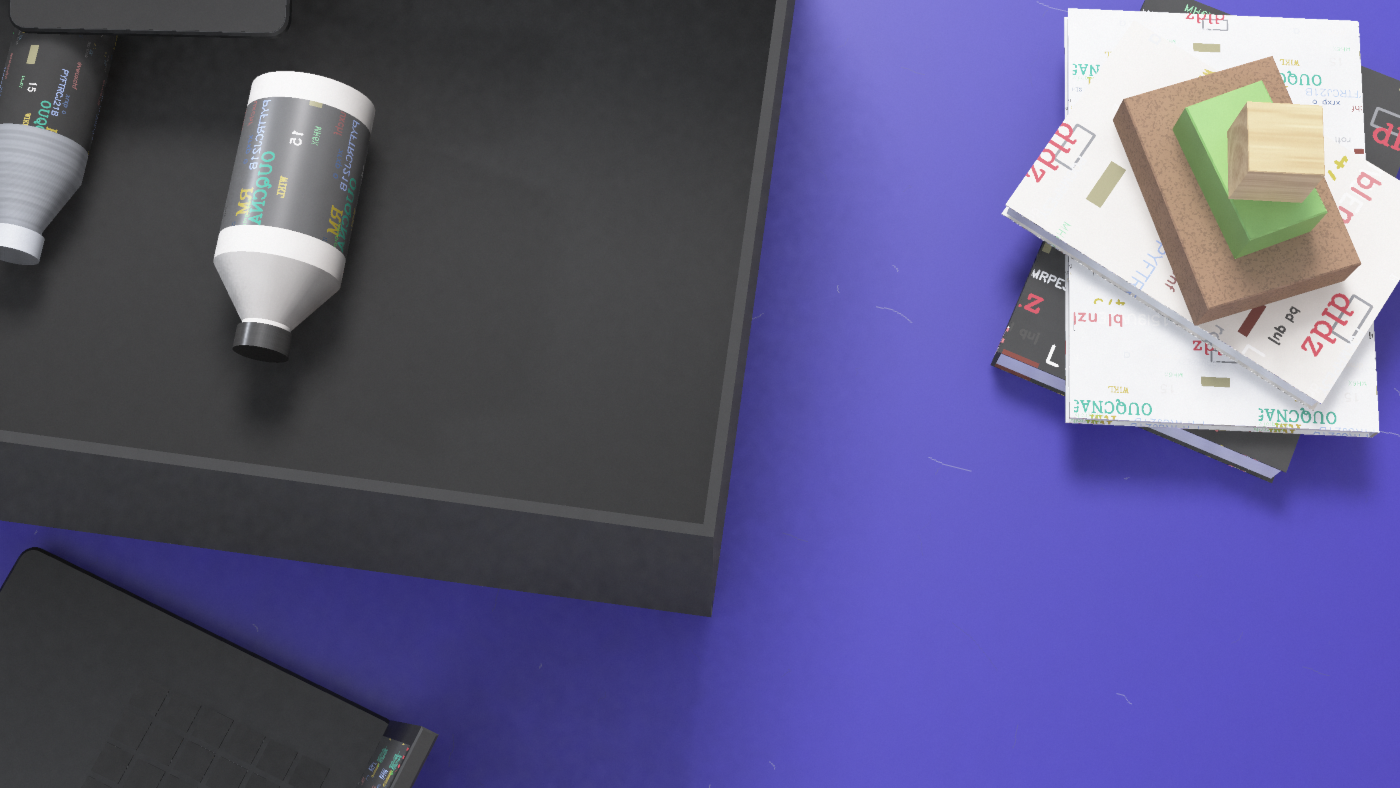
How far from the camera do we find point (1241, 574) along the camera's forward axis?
0.997 meters

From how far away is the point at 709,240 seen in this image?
3.432 feet

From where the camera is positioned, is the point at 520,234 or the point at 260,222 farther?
the point at 520,234

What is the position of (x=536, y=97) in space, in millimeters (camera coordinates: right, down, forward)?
(-94, -171, 1070)

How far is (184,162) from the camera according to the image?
1059 millimetres

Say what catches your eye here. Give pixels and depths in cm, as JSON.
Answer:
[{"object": "bottle", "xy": [291, 205], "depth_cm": 98.0}]

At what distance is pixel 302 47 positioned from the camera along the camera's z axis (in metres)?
1.079

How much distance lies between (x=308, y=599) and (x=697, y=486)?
217 millimetres

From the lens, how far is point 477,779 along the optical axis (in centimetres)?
96.9

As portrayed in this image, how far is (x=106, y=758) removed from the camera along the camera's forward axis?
960 millimetres

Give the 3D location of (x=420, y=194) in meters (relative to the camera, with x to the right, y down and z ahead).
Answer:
(-0.159, -0.113, 1.054)

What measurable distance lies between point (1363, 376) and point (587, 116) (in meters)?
0.451

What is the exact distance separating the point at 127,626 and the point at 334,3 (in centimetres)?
37.8

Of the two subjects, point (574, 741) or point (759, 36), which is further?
point (759, 36)

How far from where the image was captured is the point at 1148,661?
3.232 ft

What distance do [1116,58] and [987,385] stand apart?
0.634 feet

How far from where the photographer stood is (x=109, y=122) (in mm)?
1066
